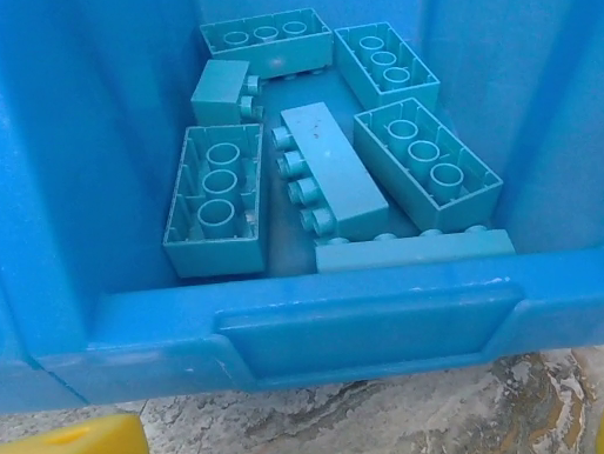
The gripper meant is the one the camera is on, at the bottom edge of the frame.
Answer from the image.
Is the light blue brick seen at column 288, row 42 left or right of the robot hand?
I'd say left.
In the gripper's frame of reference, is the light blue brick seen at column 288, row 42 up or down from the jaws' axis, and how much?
Go 7.2 cm up.
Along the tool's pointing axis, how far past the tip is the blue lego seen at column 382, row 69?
Estimated 18.1 cm.
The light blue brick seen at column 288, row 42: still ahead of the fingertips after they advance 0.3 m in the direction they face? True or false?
false
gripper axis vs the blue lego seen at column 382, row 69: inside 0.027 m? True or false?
false
